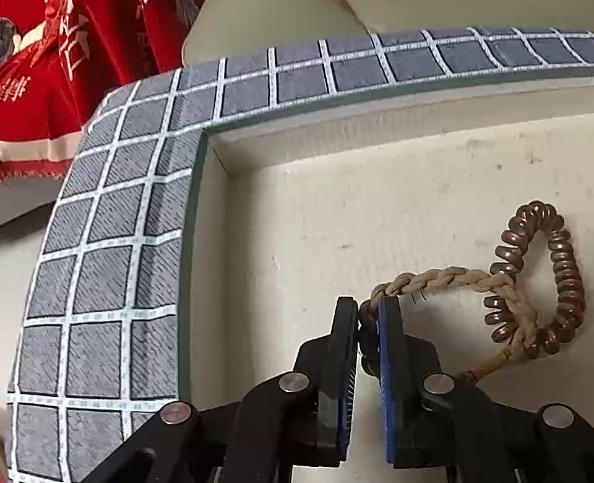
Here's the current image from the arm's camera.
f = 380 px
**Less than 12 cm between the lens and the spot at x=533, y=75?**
nope

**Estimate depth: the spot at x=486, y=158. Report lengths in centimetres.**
16.9 cm.

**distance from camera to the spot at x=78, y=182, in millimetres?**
Estimated at 231 mm.

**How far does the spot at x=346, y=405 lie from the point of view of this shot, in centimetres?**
It's roughly 7.9 cm from the lens.

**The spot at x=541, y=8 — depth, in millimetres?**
It's roughly 404 mm from the lens.

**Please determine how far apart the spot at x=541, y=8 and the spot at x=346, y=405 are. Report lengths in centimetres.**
~60.8 cm

